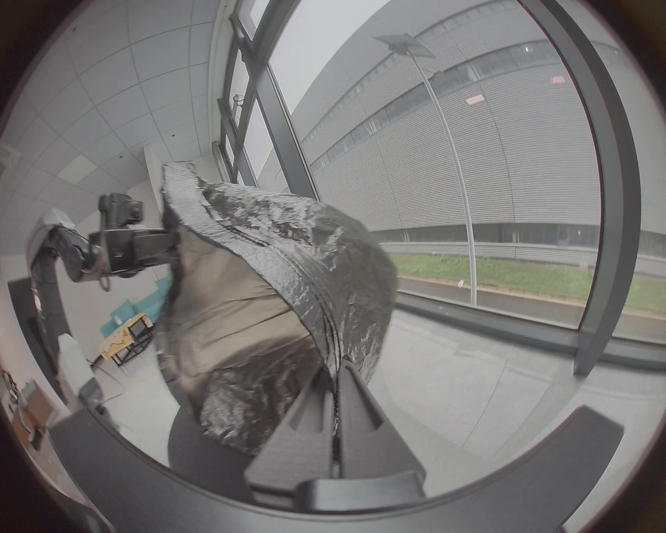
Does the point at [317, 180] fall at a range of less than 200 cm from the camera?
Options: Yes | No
Yes
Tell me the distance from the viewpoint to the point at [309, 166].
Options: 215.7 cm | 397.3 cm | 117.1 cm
117.1 cm
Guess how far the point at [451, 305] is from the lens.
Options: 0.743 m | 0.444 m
0.743 m
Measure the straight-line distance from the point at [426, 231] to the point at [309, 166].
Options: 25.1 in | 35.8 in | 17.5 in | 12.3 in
35.8 in
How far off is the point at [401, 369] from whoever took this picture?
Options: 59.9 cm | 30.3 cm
59.9 cm
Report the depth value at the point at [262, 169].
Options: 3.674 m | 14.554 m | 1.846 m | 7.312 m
1.846 m
